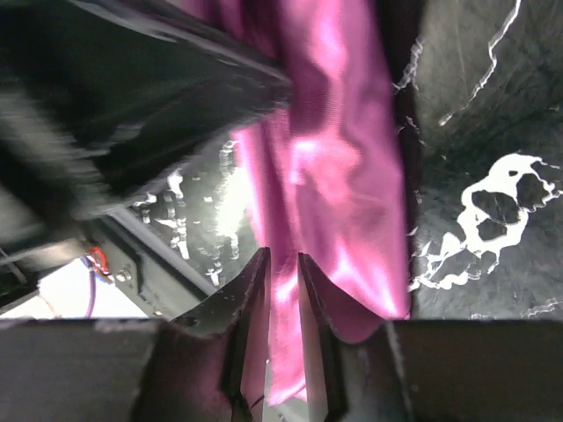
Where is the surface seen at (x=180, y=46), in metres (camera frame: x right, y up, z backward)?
(-0.030, 0.049, -0.099)

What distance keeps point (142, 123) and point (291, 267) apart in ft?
0.377

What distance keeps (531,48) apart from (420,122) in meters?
0.038

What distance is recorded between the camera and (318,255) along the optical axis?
178 millimetres

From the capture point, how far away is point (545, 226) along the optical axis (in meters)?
0.118

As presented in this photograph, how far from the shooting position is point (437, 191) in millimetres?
134

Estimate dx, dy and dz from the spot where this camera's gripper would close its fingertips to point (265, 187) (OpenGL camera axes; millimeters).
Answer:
(-8, 33, -24)

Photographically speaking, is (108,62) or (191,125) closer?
(108,62)

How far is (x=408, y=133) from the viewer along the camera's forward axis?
0.129 metres

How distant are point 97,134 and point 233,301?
0.204ft

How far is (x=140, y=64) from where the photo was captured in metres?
0.097

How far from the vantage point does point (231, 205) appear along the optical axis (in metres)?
0.214

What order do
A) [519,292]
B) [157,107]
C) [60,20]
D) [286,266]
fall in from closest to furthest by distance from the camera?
[60,20], [157,107], [519,292], [286,266]

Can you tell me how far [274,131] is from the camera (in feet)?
0.516

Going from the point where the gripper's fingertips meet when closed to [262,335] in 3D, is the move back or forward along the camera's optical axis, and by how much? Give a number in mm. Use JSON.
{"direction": "back", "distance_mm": 50}

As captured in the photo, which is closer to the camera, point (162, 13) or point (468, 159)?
point (162, 13)

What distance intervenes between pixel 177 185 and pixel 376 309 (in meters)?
0.154

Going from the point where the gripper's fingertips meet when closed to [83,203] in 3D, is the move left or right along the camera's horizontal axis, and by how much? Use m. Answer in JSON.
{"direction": "left", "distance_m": 0.060}

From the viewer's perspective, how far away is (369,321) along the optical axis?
0.076 m

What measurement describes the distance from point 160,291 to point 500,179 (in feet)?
1.040

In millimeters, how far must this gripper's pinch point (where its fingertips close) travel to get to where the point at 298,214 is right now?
32

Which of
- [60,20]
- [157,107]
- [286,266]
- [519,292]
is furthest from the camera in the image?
[286,266]

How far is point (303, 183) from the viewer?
0.163 m

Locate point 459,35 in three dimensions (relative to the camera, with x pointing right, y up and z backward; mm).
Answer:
(54, 55, -105)

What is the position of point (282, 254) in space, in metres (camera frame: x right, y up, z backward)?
(-0.001, -0.022, -0.188)

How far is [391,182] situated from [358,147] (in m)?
0.020

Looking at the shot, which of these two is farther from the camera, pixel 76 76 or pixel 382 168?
pixel 382 168
